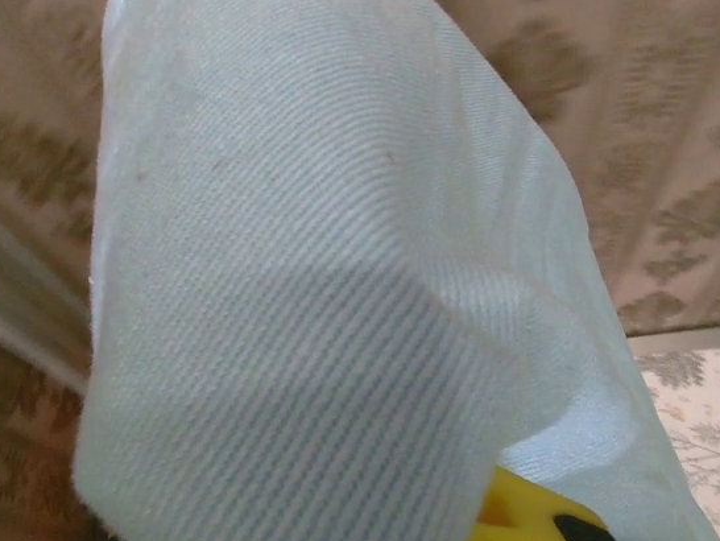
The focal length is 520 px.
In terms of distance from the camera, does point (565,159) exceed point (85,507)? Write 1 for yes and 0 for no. 0
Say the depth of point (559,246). The depth is 17.8cm.
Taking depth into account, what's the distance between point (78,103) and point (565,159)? The distance is about 28.0cm.
